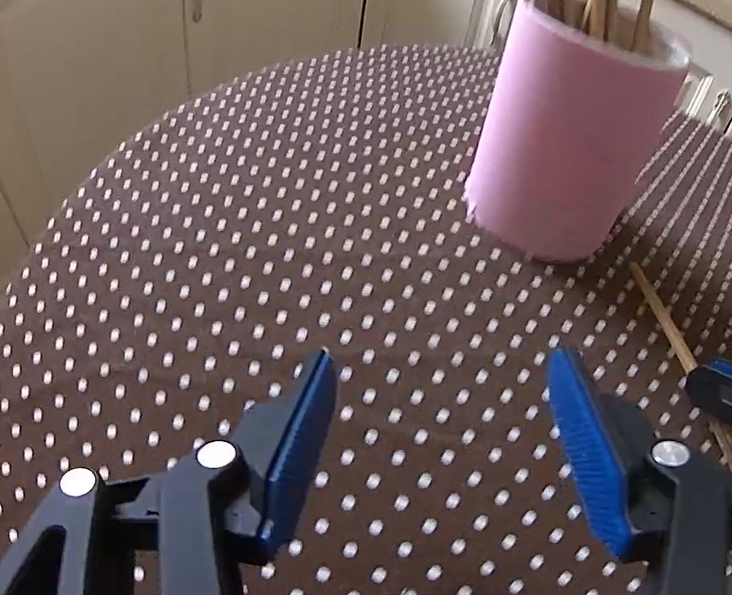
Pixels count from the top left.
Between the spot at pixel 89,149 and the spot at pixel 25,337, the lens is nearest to the spot at pixel 25,337.
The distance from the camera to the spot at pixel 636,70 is 14.6 centimetres.
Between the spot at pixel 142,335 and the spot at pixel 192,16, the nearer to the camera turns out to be the spot at pixel 142,335.
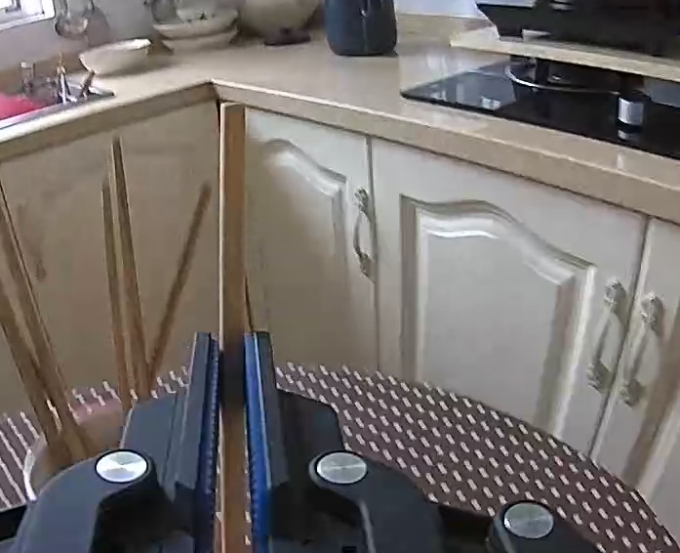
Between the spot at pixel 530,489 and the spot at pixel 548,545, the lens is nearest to the spot at pixel 548,545.
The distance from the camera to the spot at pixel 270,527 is 7.5 centimetres.
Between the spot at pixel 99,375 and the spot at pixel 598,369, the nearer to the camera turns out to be the spot at pixel 598,369.
